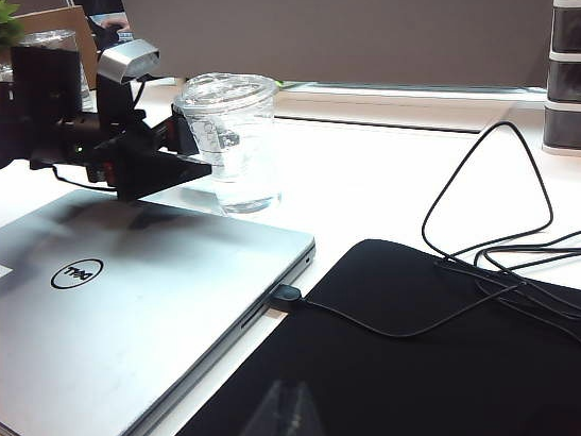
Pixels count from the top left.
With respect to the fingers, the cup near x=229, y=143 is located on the left.
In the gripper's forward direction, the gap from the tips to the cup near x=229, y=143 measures 34.5 cm.
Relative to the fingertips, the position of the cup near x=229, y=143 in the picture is higher.
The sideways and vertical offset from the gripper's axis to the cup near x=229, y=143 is 9.5 cm to the left and 9.2 cm down.
